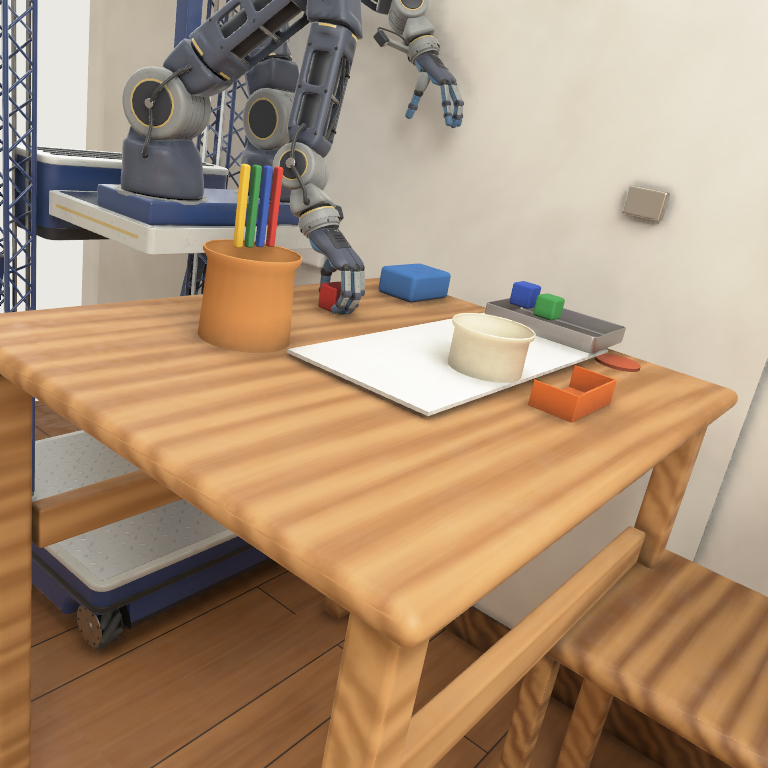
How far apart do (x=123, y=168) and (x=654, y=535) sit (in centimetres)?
107.9

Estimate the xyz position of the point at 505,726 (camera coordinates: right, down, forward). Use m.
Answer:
(0.243, 0.685, 1.470)

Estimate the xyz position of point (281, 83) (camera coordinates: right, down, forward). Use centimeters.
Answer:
(-20.0, -58.6, 143.5)

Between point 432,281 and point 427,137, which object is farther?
point 427,137

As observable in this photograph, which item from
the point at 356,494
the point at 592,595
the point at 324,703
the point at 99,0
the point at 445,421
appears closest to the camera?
the point at 356,494

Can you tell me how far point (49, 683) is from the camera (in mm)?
1379

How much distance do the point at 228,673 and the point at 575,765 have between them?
0.686 meters

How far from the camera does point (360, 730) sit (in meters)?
0.560

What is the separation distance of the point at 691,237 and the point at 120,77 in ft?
5.576

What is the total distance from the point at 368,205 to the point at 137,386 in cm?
101.7

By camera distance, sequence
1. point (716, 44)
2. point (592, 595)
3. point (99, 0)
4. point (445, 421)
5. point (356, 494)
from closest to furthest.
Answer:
point (356, 494)
point (445, 421)
point (592, 595)
point (716, 44)
point (99, 0)

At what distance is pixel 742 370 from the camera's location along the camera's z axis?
4.053ft

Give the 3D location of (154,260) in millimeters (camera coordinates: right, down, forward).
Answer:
(-685, -369, 2195)

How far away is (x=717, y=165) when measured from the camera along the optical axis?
120.6 cm

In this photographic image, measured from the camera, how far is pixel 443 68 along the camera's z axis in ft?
4.624

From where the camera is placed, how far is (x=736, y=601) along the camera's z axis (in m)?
1.147

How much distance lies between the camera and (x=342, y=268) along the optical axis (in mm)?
1111

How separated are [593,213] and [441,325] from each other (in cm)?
41.4

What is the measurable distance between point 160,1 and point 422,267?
122.0 centimetres

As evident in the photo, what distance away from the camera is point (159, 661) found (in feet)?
4.845

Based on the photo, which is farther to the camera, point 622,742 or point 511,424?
point 622,742

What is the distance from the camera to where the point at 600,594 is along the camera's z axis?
1.074 meters
